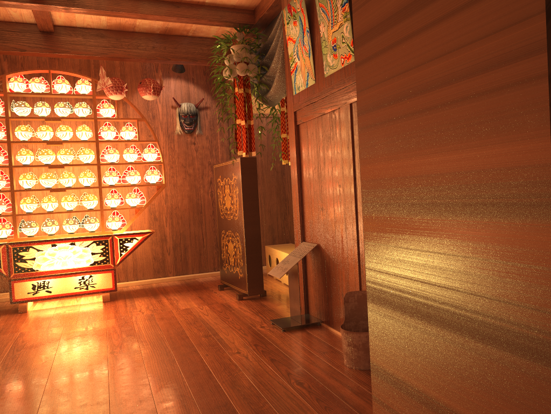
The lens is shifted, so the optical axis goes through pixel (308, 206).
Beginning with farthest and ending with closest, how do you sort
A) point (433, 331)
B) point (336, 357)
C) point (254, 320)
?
point (254, 320)
point (336, 357)
point (433, 331)

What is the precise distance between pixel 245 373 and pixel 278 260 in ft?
8.44

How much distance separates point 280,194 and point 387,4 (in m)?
5.67

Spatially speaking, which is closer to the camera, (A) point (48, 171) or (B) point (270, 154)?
(A) point (48, 171)

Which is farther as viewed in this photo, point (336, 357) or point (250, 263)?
point (250, 263)

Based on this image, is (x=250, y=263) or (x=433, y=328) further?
(x=250, y=263)

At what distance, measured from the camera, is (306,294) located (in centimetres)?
350

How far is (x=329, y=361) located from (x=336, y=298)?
0.55 meters

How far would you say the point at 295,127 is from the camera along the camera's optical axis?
346cm

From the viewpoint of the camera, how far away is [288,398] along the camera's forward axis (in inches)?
84.1

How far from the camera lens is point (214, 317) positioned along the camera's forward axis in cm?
364

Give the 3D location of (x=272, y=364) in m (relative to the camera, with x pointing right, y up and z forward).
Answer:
(-0.20, -0.85, 2.57)

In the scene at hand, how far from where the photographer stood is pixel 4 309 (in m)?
4.35

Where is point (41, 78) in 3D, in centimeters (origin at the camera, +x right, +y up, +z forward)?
(-252, 121, 450)

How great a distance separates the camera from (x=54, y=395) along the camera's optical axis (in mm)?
2312

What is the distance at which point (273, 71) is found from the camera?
13.1 feet

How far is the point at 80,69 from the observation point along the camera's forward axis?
5.09 m

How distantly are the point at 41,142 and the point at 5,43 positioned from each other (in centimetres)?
88

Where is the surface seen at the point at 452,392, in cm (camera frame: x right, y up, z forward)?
(9, -12, 30)

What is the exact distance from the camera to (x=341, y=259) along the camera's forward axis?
2.96 m

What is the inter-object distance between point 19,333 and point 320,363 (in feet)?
7.84

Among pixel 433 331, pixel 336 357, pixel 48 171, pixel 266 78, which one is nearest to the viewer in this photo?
pixel 433 331

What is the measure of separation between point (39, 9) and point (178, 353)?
9.15 ft
